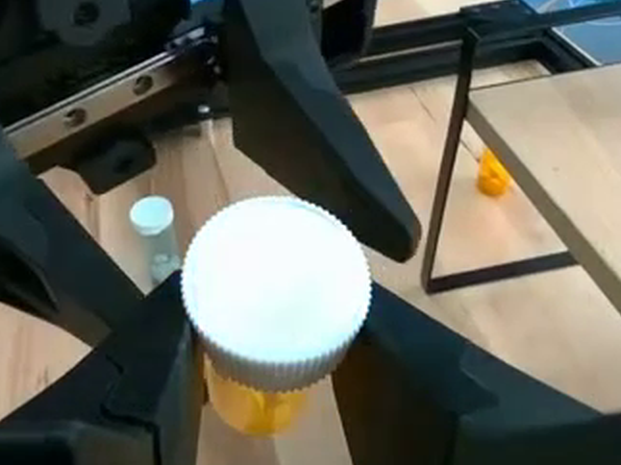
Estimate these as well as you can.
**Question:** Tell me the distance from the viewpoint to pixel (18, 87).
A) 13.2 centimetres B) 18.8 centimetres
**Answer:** A) 13.2 centimetres

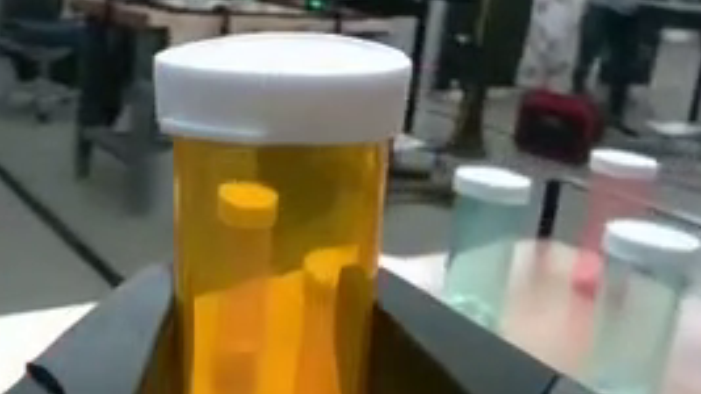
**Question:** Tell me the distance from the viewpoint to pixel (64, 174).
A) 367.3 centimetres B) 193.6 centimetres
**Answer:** A) 367.3 centimetres

